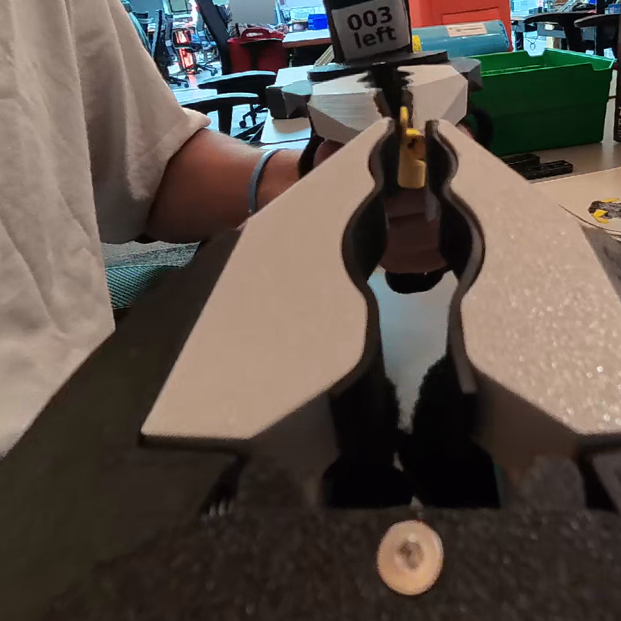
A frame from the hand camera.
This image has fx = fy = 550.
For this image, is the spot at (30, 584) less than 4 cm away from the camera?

no

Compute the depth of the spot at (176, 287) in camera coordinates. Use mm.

91

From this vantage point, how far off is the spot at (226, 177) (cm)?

43.9

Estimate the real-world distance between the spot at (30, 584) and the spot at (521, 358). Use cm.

5.6

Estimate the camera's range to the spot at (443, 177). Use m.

0.117

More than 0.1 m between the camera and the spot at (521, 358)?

no

